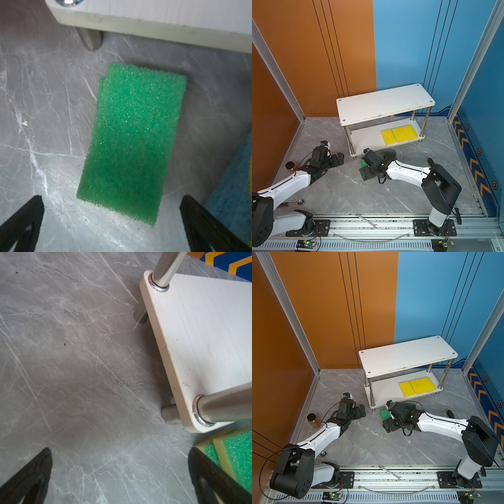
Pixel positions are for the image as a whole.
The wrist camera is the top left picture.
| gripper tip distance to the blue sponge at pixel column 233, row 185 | 11.2 cm. |
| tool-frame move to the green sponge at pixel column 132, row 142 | 1.7 cm to the right; 2.0 cm up; 3.8 cm forward. |
